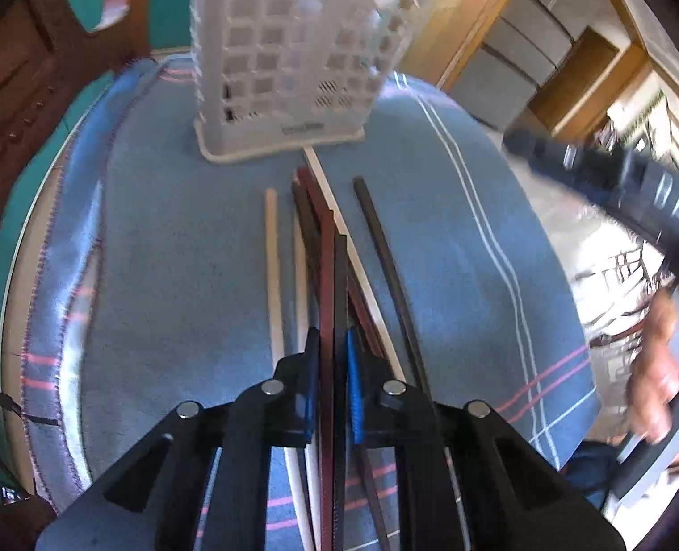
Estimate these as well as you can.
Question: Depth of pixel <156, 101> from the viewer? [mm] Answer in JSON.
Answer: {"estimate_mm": 159}

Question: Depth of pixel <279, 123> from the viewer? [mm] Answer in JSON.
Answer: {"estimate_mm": 163}

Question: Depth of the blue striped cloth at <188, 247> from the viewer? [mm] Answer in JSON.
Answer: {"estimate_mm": 135}

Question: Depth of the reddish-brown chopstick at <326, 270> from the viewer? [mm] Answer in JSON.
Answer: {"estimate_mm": 128}

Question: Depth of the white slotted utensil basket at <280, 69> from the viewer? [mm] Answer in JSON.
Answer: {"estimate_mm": 122}

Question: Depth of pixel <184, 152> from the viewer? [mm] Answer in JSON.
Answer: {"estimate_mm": 158}

